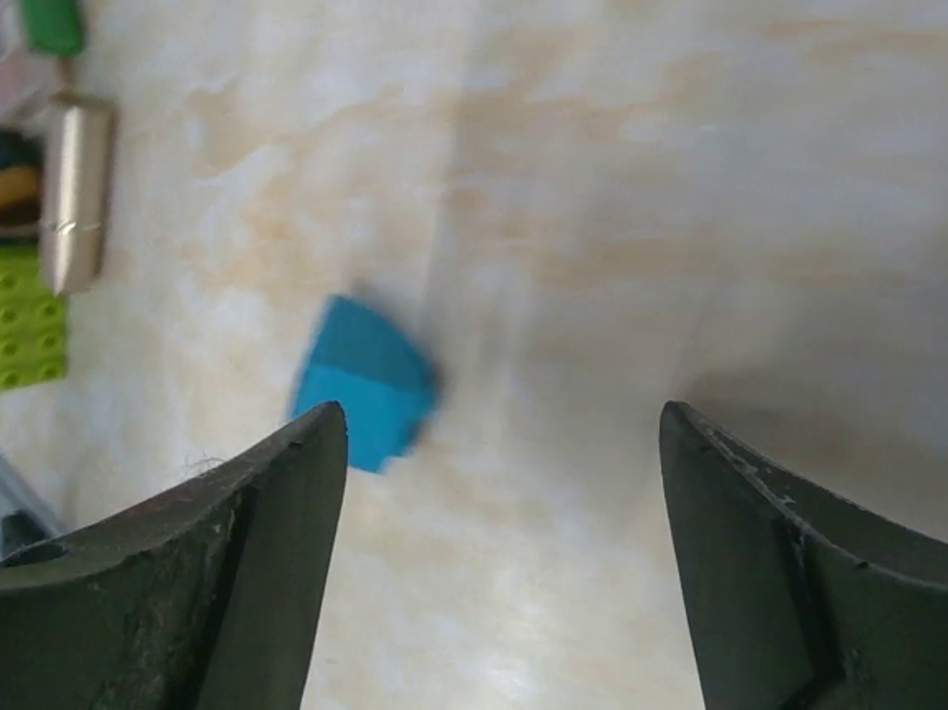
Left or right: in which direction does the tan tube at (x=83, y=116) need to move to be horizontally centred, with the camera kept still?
Right
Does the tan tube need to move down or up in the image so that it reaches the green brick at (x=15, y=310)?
Down
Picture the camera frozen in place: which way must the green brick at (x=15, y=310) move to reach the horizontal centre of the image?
Right
